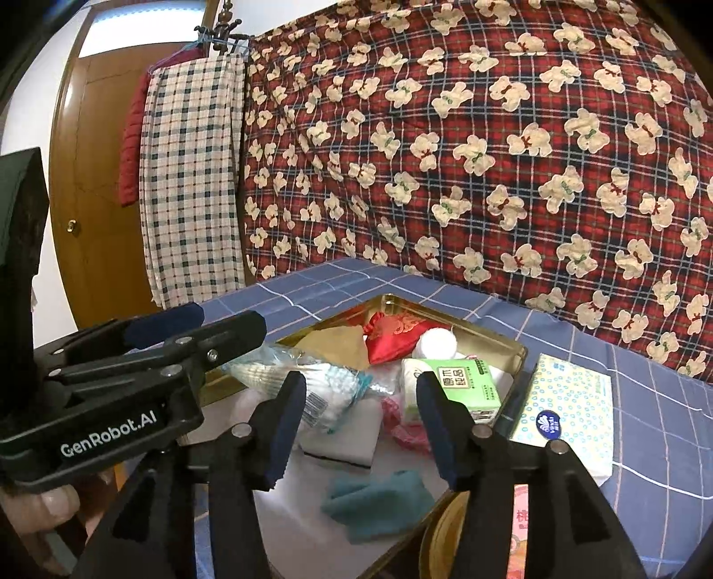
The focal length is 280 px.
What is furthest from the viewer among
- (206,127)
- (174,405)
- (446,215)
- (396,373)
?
(206,127)

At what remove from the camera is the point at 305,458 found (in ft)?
0.588

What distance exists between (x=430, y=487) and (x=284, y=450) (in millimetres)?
135

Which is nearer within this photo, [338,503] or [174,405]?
[174,405]

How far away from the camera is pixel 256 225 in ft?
2.854

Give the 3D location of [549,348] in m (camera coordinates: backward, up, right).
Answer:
(-0.321, -0.059, 0.272)

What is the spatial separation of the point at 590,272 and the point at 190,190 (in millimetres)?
1103

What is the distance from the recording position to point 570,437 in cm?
13.4

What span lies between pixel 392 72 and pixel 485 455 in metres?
0.629

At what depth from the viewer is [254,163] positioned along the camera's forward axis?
2.600ft

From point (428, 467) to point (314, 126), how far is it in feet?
2.331

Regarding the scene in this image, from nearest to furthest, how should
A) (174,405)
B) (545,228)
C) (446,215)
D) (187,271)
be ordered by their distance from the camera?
(174,405) < (545,228) < (446,215) < (187,271)

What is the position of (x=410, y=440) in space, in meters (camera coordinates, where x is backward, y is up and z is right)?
(-0.175, -0.094, 0.036)

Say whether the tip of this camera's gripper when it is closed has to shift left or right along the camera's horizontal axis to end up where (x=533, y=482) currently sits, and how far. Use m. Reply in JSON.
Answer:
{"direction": "right", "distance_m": 0.050}

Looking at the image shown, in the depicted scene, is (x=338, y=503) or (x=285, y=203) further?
(x=285, y=203)

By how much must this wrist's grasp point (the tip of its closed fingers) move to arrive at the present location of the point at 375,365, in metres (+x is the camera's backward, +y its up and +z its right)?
(-0.115, -0.017, 0.014)

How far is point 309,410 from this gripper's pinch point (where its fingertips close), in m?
0.060

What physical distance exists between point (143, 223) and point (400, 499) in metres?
1.045

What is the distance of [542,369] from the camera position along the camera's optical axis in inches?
8.16

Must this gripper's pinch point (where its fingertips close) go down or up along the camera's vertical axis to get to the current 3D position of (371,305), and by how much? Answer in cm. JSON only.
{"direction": "up", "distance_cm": 3.8}

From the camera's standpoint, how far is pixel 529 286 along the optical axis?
40.8 cm

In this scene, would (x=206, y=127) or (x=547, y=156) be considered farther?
(x=206, y=127)

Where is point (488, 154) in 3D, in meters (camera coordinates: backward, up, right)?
(-0.358, 0.246, 0.208)

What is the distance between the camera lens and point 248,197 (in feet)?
2.781

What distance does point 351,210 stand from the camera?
640 millimetres

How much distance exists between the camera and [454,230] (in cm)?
45.9

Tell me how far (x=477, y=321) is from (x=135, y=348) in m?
0.410
